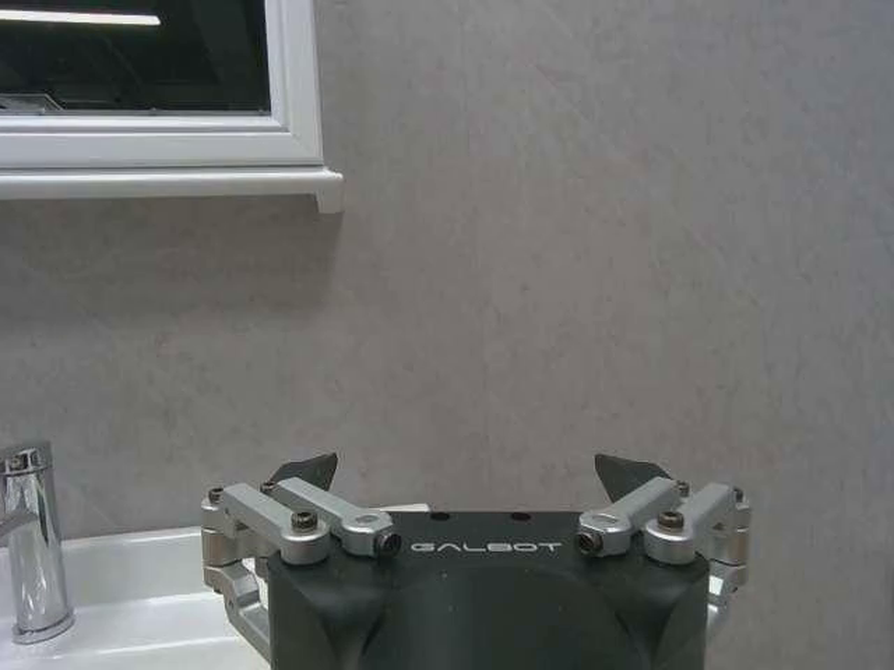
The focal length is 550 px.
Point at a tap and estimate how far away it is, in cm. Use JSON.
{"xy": [30, 519], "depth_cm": 50.8}
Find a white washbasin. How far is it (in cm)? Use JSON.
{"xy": [147, 614], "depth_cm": 56.1}
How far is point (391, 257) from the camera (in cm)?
64.3
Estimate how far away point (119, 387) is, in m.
0.616
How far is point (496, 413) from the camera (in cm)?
67.7
